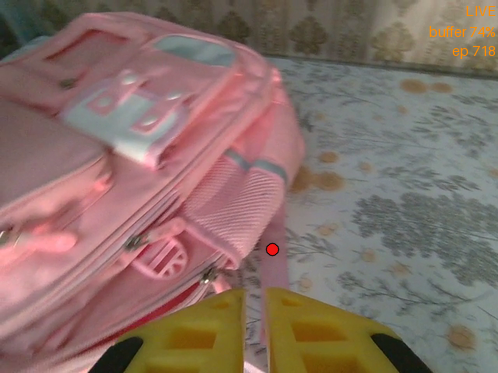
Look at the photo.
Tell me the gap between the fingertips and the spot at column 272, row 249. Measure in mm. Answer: 211 mm in a straight line.
